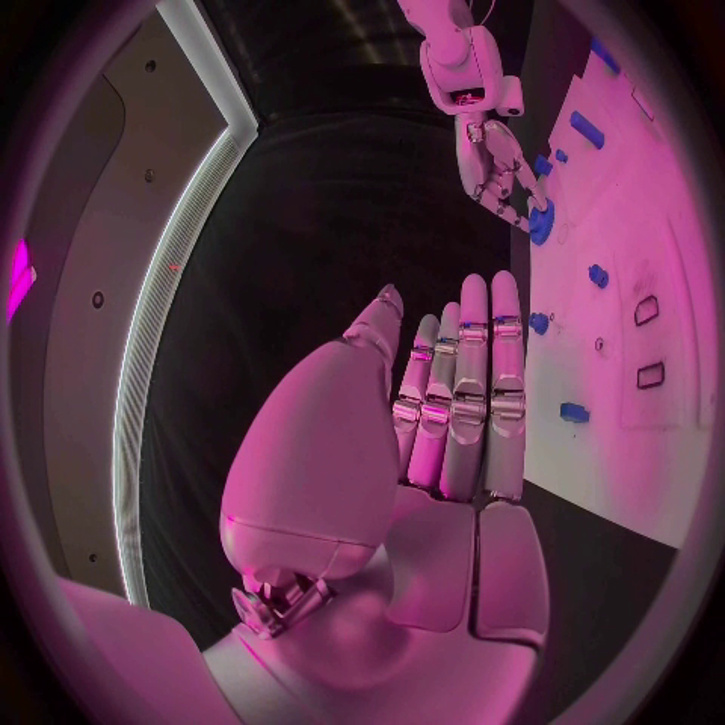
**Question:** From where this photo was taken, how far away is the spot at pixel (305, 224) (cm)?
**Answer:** 80.2 cm

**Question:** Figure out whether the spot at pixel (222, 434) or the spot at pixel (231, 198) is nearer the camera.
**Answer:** the spot at pixel (222, 434)

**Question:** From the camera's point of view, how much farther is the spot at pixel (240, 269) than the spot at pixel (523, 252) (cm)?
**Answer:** 59.5 cm

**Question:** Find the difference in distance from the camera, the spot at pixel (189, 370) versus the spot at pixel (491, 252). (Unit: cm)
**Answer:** 25.3 cm

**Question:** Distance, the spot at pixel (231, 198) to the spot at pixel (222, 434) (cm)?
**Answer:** 134.1 cm

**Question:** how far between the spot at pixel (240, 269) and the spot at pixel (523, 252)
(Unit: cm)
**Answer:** 109.2 cm

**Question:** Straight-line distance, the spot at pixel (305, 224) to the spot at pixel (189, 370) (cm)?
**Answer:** 83.6 cm

